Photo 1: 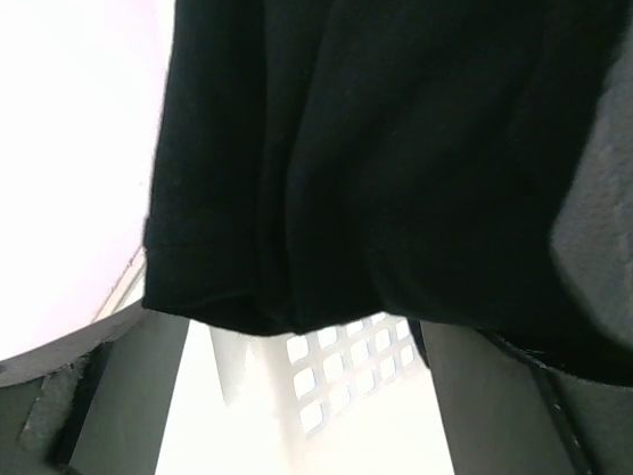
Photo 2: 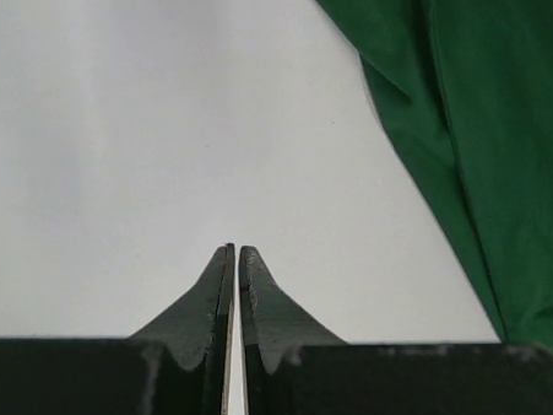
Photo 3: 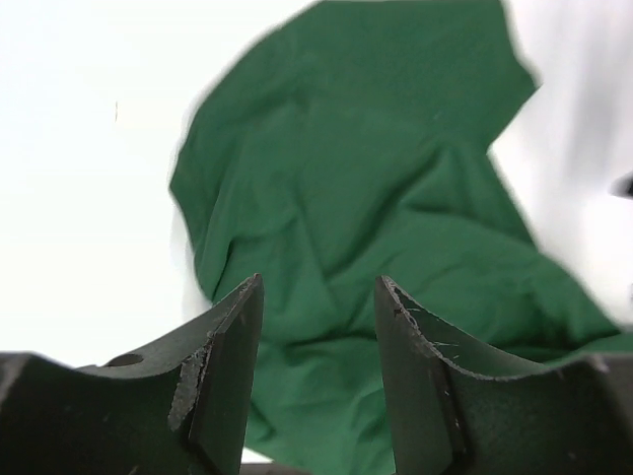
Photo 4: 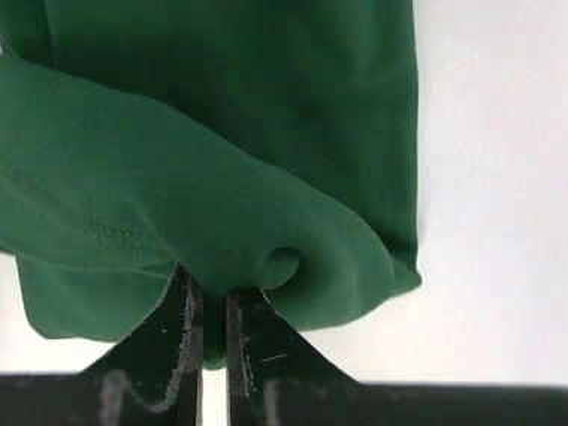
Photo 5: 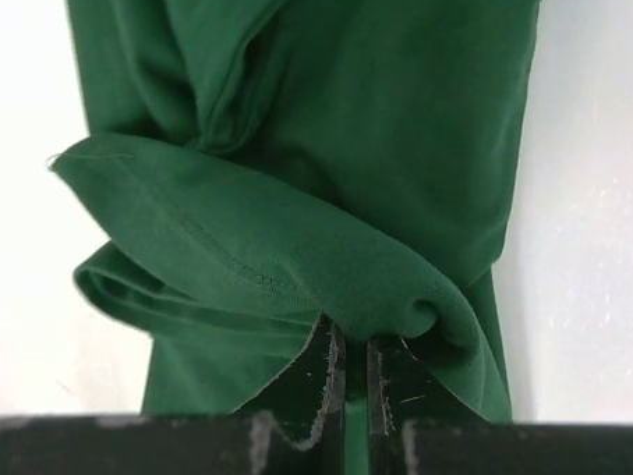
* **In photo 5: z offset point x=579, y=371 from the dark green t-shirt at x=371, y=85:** 3.3 centimeters.
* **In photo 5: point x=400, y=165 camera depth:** 17.6 centimeters.
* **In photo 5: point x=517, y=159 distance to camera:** 17.9 centimeters.
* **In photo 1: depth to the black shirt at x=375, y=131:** 8.6 centimeters.
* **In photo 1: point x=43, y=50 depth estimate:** 18.7 centimeters.
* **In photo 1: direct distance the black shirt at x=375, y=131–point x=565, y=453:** 6.2 centimeters.
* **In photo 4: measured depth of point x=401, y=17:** 19.7 centimeters.
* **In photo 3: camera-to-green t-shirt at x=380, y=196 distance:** 38.0 centimeters.
